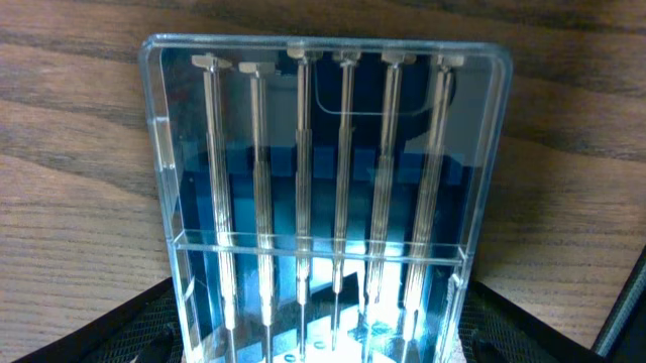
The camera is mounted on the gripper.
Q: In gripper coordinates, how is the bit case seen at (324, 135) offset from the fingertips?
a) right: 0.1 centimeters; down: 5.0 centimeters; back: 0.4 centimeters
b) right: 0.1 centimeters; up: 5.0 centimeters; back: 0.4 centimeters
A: b)
